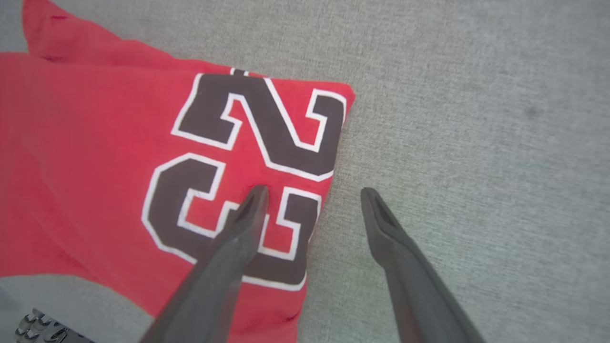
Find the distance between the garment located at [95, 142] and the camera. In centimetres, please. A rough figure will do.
11 cm.
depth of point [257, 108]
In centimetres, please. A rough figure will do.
11 cm.
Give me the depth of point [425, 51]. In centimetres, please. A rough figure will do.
12 cm.
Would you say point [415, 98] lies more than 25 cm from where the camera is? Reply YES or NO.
NO.
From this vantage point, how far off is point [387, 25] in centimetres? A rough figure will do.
13 cm.
